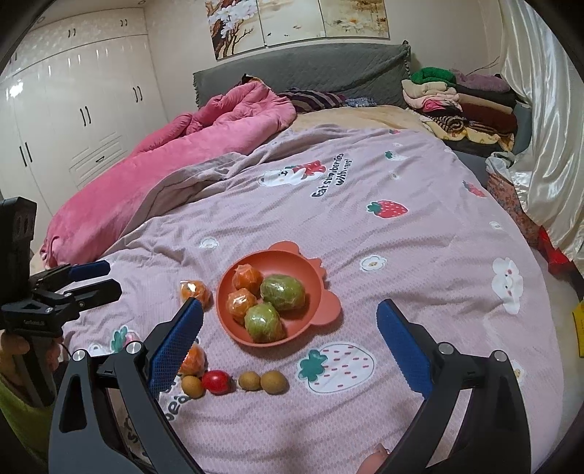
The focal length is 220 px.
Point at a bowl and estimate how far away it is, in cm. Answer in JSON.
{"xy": [283, 257], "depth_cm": 31.8}
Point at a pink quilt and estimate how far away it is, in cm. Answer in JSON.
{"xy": [226, 125], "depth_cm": 72.6}
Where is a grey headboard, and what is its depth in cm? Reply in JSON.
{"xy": [351, 69], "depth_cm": 145.7}
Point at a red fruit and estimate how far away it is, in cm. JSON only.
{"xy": [215, 380], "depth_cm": 19.4}
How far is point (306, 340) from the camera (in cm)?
22.4
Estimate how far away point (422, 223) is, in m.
0.33
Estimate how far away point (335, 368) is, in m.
0.20
